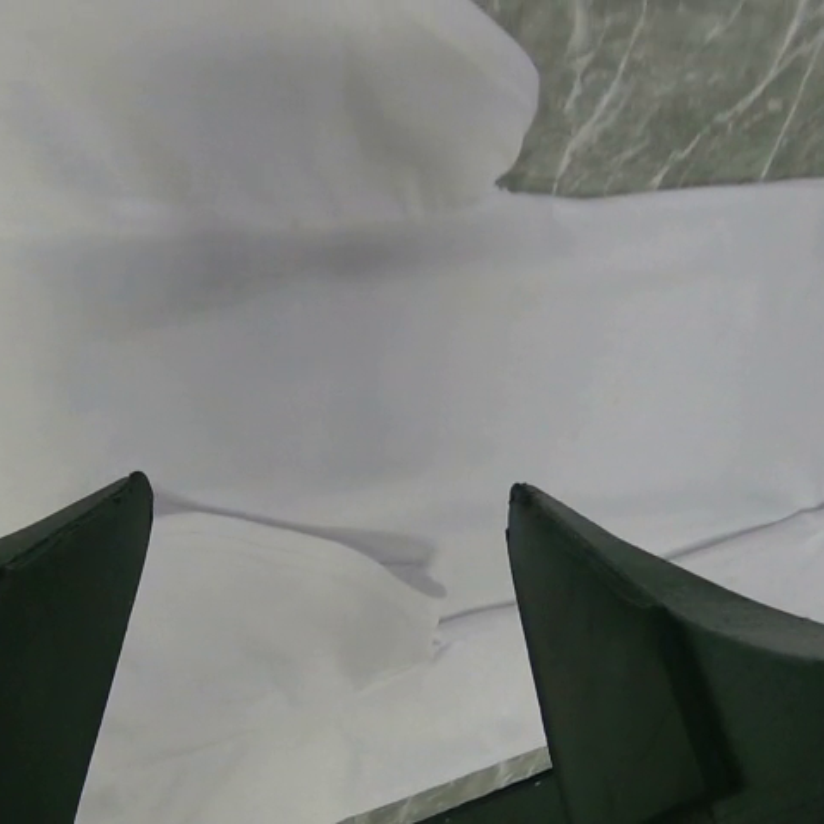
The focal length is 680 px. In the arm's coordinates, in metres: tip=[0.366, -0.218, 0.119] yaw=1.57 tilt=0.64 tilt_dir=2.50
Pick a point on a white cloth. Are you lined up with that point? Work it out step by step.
White cloth: at (202, 243)
Where the gripper would land, going straight down: (220, 362)
Gap right in the image ≈ -0.003 m
Gap up in the image ≈ 0.042 m
Image right, in the arm's axes = (cos(yaw), sin(yaw)) = (cos(1.57), sin(1.57)) = (0.001, 1.000)
Image up, in the arm's axes = (-sin(yaw), cos(yaw)) = (-1.000, 0.001)
Move = gap right * image right + gap up * image up = -0.003 * (0.001, 1.000) + 0.042 * (-1.000, 0.001) = (-0.042, -0.003) m
Goal = tip + move = (0.366, -0.218) + (-0.042, -0.003) = (0.324, -0.221) m
Length of the move = sqrt((-0.042)^2 + (-0.003)^2) = 0.042 m
Lined up (within 0.02 m)? 0.042 >= 0.02, so no
